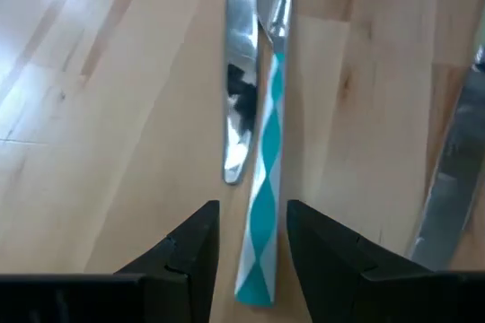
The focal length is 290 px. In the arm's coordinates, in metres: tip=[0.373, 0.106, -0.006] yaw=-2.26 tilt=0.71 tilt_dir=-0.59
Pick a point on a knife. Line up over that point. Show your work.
Knife: pixel (456, 179)
Spot straight below the gripper: (256, 215)
Error right in the picture ≈ 0.079 m
Error up in the picture ≈ 0.013 m
Picture right, in the arm's axes = (cos(yaw), sin(yaw)) = (cos(-2.26), sin(-2.26)) = (-0.636, -0.772)
Picture up, in the arm's axes = (-sin(yaw), cos(yaw)) = (0.772, -0.636)
Move = error right × picture right + error up × picture up = 0.079 × (-0.636, -0.772) + 0.013 × (0.772, -0.636) = (-0.040, -0.069) m
Goal = tip + move = (0.373, 0.106) + (-0.040, -0.069) = (0.333, 0.037) m
Length of the move = √((-0.040)² + (-0.069)²) = 0.080 m
Lined up to begin with (within 0.02 m)? 0.080 ≥ 0.02, so no
